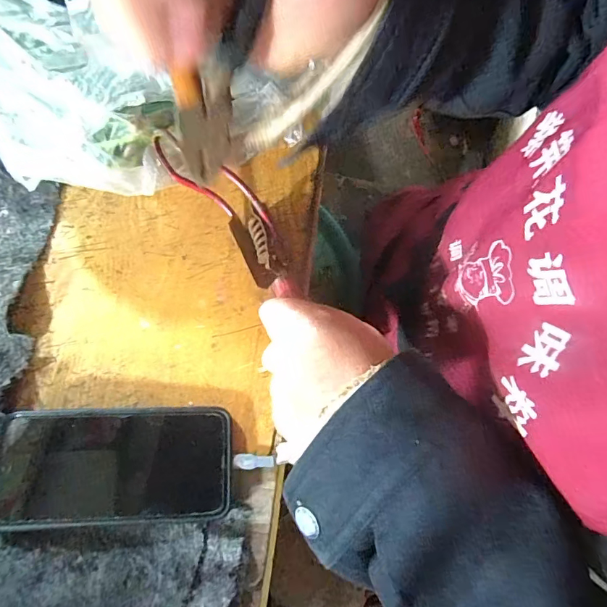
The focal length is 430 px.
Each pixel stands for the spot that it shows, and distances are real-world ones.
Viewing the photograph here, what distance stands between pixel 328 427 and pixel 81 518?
0.589 feet

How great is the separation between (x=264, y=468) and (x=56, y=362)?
17.9 centimetres

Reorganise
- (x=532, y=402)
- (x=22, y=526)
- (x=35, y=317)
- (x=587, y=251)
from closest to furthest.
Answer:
(x=587, y=251) → (x=532, y=402) → (x=22, y=526) → (x=35, y=317)

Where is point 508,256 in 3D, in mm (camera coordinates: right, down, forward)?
(113, -25, 245)

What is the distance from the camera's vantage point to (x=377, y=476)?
22.6 centimetres

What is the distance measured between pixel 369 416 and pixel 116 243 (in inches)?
9.92

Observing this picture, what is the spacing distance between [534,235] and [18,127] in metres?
0.336

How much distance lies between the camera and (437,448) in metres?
0.221

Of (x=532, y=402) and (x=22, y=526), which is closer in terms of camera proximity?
(x=532, y=402)

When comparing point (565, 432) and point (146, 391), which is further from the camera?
point (146, 391)

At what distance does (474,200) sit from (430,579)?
0.794 ft

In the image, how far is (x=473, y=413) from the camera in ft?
0.770

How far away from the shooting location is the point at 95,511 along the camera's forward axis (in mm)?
280

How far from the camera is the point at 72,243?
0.352 meters

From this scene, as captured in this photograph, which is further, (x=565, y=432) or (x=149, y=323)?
(x=149, y=323)

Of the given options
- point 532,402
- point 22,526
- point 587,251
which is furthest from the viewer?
point 22,526

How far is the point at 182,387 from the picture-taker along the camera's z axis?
0.324m

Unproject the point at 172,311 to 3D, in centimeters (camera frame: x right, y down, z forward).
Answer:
(-10.5, 0.7, 34.1)

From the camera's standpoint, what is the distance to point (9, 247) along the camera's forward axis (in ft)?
1.118

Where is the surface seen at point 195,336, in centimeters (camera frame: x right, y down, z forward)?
(-8.5, 2.6, 33.6)

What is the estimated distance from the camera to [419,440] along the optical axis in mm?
224

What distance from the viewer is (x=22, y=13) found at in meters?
0.293

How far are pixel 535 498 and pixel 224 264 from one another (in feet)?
0.855
